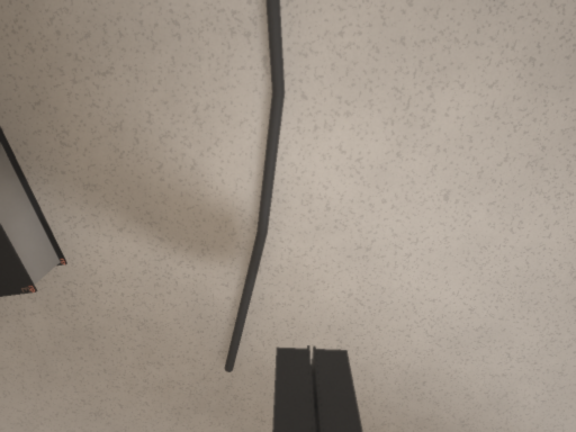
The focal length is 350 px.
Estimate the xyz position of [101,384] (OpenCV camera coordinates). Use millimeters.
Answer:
(-94, 85, 176)

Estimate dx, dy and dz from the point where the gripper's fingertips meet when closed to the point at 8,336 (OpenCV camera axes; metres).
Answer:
(-0.137, 0.010, 0.058)

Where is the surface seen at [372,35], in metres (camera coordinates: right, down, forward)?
(0.027, -0.057, 0.110)

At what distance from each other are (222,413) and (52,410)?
0.090 meters

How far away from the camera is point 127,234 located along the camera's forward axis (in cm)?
14.0

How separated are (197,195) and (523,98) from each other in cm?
11.9

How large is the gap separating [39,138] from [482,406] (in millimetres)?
232

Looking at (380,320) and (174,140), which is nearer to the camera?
(174,140)

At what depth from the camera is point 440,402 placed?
17.8cm

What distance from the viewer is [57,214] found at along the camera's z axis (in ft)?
0.450

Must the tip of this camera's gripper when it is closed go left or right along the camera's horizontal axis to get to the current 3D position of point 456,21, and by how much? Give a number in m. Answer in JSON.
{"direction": "right", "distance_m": 0.045}

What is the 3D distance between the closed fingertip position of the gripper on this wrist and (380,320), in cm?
6.1

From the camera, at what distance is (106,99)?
0.119 m

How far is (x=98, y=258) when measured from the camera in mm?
145

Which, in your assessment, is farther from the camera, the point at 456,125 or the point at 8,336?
the point at 8,336

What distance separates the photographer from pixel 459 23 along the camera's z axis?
10.8 cm

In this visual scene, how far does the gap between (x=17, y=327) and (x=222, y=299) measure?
0.098 m

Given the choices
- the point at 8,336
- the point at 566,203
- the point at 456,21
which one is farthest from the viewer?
the point at 8,336

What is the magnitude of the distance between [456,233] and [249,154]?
0.283 feet

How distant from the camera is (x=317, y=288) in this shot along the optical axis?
15.0cm

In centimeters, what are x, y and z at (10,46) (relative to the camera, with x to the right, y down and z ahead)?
(-8.9, -5.4, 11.3)

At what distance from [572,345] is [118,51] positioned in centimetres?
22.2

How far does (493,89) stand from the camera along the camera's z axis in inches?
4.56

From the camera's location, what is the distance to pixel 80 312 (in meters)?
0.157

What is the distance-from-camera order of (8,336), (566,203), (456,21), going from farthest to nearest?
(8,336) → (566,203) → (456,21)
